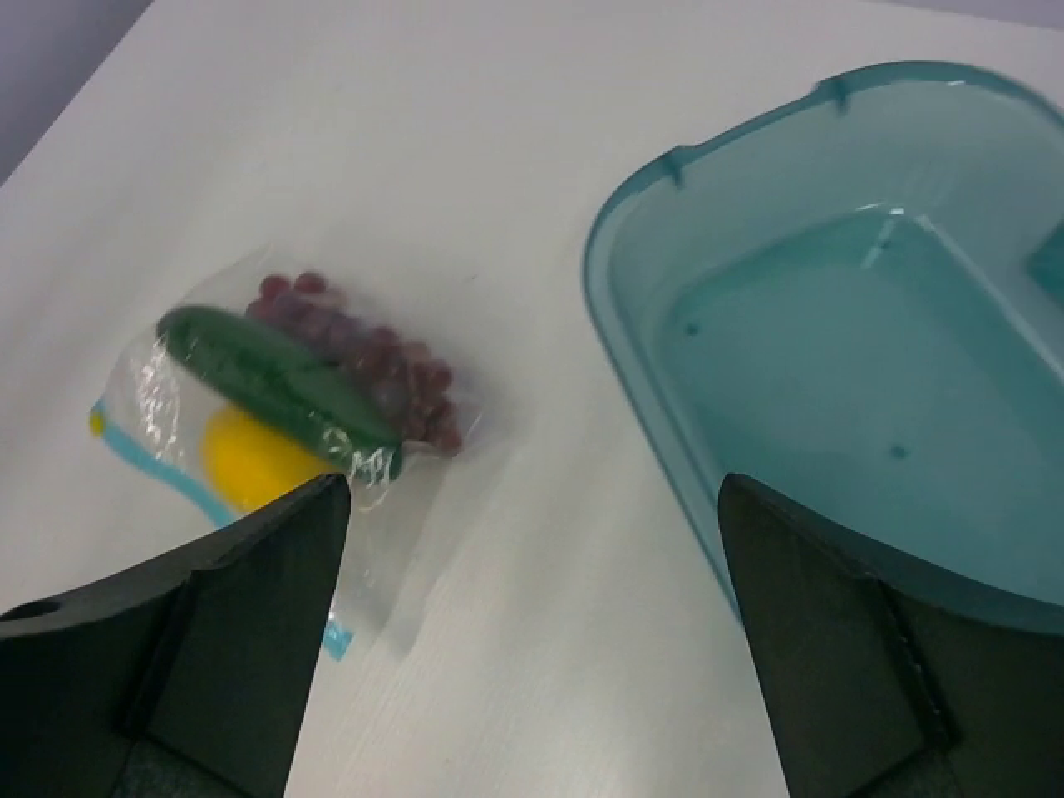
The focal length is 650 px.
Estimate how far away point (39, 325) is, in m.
0.505
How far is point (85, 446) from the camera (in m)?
0.455
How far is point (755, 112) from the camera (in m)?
0.437
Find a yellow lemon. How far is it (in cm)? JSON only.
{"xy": [253, 464], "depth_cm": 33.9}
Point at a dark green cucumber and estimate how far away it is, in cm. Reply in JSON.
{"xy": [250, 361], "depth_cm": 33.2}
